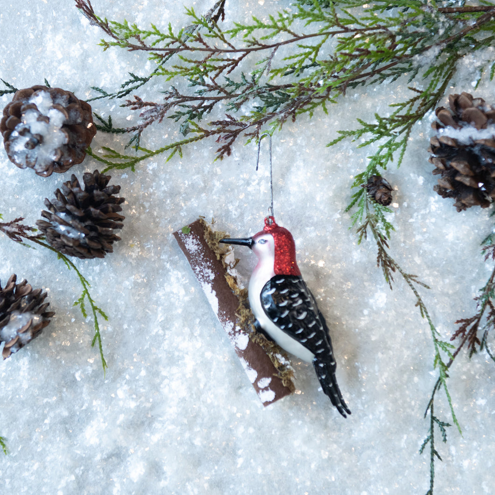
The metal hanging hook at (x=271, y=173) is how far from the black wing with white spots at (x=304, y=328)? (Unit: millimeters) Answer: 87 mm.
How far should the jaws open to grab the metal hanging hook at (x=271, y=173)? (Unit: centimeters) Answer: 0.9 cm.
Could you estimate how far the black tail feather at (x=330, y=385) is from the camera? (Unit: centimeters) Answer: 35.8 cm.
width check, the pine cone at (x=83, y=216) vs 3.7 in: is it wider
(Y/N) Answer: N.
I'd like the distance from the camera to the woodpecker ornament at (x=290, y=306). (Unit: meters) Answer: 0.347 m.
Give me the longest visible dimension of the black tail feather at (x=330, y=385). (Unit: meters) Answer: 0.036 m.
